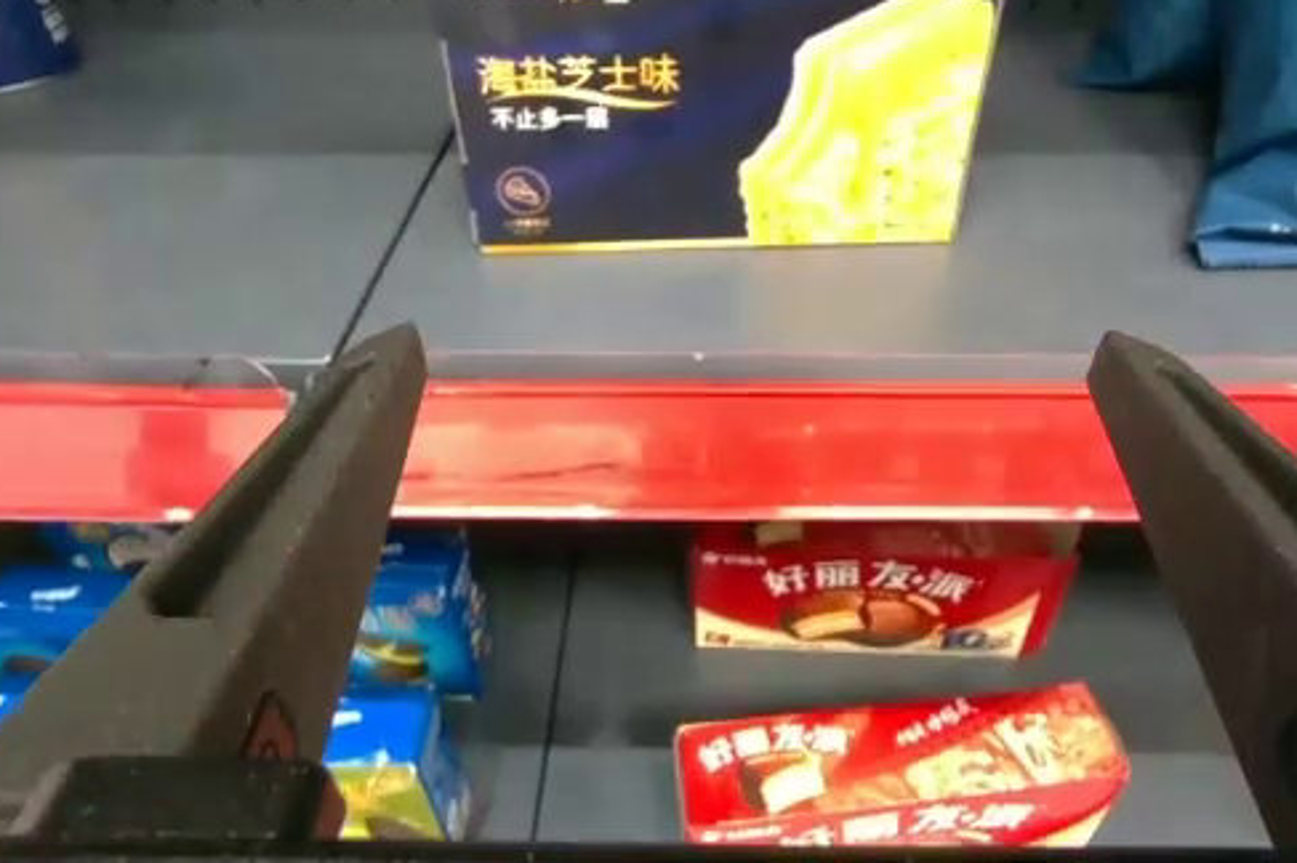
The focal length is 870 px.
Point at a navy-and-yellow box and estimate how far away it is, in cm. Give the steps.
Location: (720, 78)
Edges: (448, 78), (986, 78)
Span in pixels = 986 − 448 = 538 px
Real span ≈ 18.7 cm
Depth = focal length × real span ÷ span in pixels = 870 × 18.7 ÷ 538 = 30.2 cm
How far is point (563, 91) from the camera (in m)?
0.291
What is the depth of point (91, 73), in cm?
42.6
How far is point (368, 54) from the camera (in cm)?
44.4
